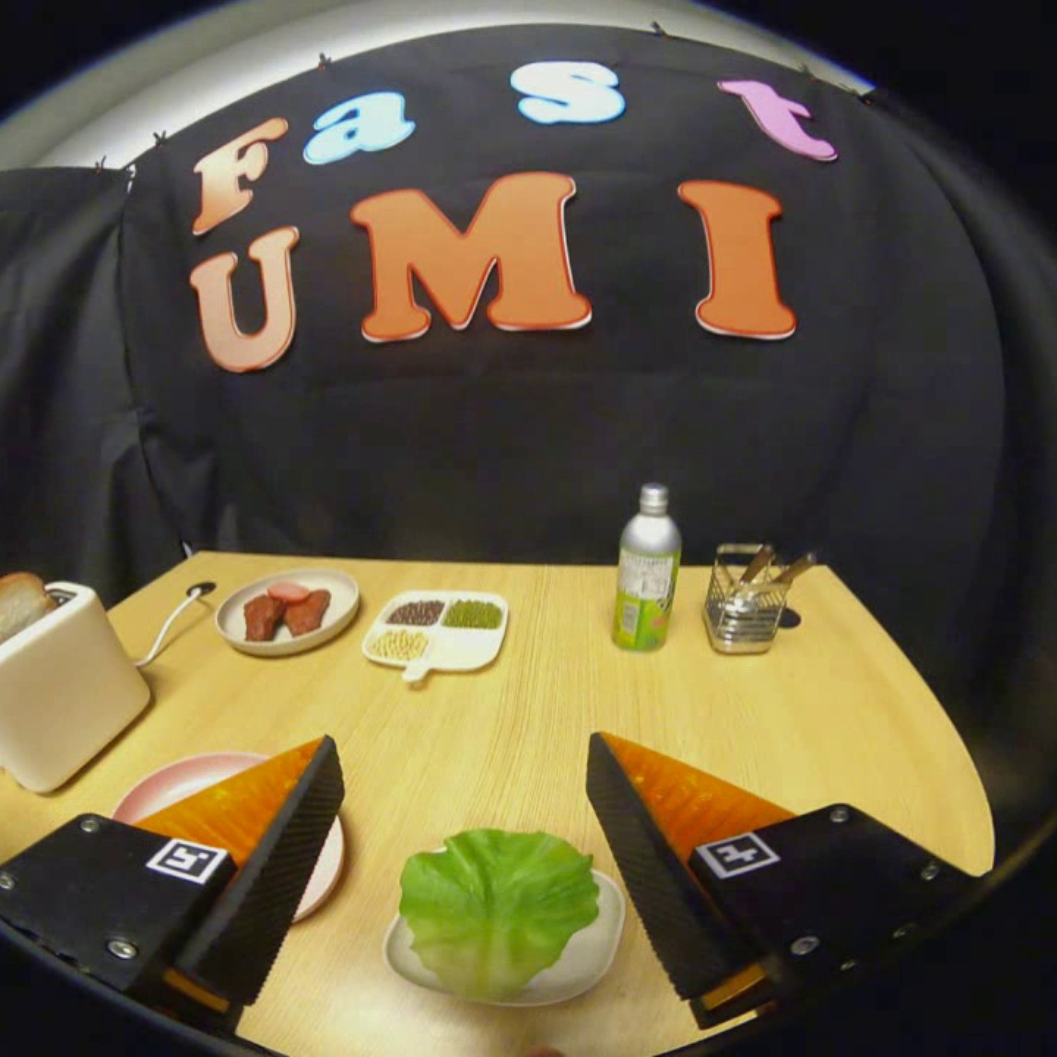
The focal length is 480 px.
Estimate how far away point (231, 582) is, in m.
0.715
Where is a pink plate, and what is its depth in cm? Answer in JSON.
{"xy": [195, 772], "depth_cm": 31.2}
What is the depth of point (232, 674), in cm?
47.9
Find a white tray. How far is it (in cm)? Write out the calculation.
Position in the image: (463, 648)
Opposite edges: (364, 636), (502, 636)
Size in pixels = 502 − 364 = 138 px
True size ≈ 15.3 cm
Distance from the camera = focal length × true size / size in pixels = 480 × 15.3 / 138 = 53.2 cm
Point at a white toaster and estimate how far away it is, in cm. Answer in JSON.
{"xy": [65, 662], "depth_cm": 31.0}
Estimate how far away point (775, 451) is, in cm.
60.4
